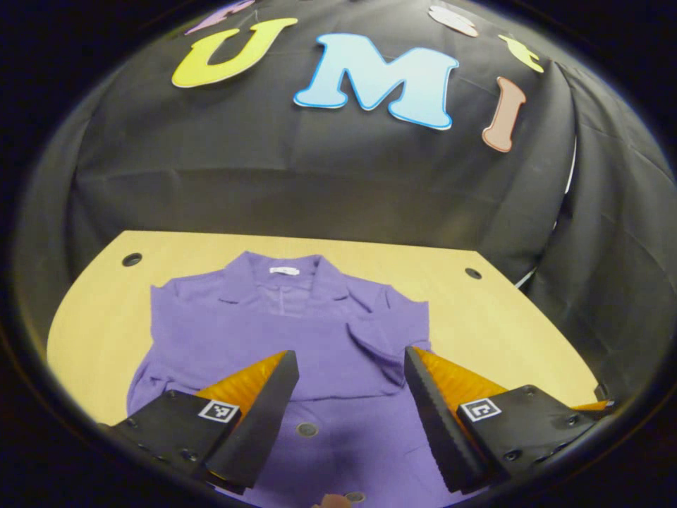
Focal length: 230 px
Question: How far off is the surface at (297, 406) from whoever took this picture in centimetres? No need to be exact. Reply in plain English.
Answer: Approximately 20 centimetres.

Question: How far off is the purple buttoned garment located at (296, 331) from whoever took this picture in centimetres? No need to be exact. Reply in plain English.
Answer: Approximately 31 centimetres.

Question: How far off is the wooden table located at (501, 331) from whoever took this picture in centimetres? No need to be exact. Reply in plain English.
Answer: Approximately 34 centimetres.

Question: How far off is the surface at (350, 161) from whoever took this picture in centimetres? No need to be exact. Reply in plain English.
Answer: Approximately 50 centimetres.

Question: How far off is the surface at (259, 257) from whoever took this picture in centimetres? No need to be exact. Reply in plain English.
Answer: Approximately 47 centimetres.

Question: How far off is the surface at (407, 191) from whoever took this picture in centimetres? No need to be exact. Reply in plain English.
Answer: Approximately 55 centimetres.

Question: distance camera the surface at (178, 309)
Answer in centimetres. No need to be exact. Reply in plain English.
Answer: Around 31 centimetres.

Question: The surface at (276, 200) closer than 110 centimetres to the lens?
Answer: Yes

